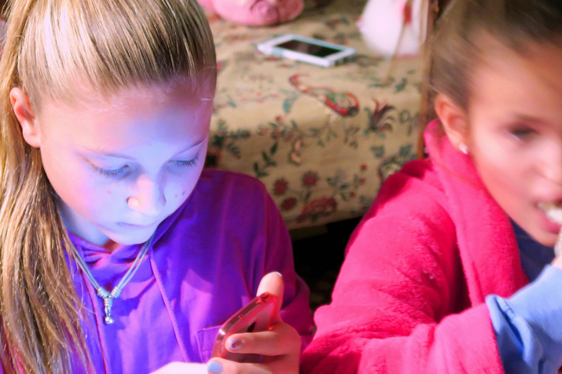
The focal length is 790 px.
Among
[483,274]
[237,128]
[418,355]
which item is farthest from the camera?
[237,128]

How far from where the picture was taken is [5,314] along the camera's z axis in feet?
2.74

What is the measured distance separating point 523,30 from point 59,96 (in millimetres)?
452

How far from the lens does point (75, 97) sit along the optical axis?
29.8 inches

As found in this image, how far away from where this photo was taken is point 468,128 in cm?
81

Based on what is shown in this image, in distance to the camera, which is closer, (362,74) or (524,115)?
(524,115)

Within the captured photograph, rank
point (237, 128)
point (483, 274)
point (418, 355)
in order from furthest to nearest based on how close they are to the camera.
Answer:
point (237, 128), point (483, 274), point (418, 355)

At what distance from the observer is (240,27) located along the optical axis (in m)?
1.84

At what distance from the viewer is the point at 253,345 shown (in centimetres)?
68

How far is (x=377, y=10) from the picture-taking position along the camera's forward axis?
173 centimetres

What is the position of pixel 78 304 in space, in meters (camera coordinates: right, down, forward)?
(-0.22, 0.13, 0.87)

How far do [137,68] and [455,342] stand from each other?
0.38 m

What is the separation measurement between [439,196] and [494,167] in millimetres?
89

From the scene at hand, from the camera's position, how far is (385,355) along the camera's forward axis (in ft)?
2.35

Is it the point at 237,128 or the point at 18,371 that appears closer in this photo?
the point at 18,371

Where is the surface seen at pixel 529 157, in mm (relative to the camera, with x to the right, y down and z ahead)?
(238, -28, 747)

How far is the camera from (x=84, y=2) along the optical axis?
2.51 feet

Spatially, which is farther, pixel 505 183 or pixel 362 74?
pixel 362 74

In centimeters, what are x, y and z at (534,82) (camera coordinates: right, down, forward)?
(24, -10, 73)

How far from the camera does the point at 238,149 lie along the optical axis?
1.43 meters

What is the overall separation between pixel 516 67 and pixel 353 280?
0.27 m

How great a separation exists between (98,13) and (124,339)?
0.36 m

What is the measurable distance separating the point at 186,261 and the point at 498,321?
1.27ft
